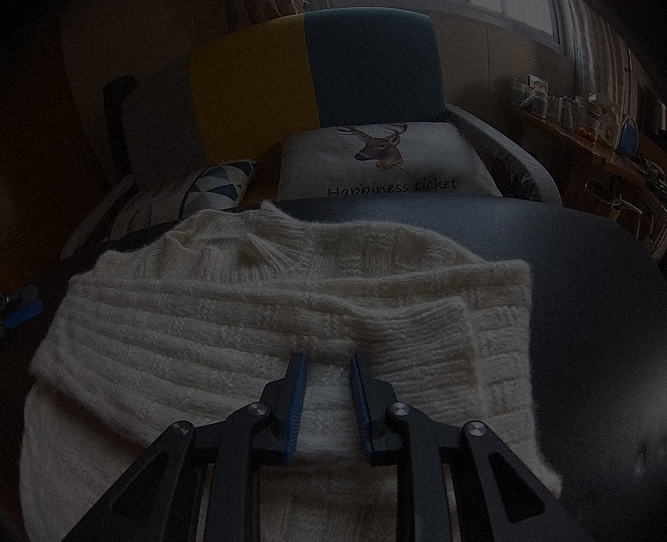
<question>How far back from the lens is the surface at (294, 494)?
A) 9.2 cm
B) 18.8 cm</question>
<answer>A)</answer>
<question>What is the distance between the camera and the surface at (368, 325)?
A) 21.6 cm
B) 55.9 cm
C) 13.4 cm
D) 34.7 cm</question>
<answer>C)</answer>
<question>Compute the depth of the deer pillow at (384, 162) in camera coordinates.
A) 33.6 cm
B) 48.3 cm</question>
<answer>B)</answer>
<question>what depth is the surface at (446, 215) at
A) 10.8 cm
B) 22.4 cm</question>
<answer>B)</answer>
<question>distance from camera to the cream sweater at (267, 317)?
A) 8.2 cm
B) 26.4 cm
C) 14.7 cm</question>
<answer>C)</answer>
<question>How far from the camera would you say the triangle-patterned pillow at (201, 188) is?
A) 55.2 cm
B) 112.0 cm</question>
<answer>A)</answer>
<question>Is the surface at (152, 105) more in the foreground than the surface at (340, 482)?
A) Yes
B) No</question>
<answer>B)</answer>
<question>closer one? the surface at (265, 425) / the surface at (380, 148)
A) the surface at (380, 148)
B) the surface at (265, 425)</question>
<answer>B)</answer>
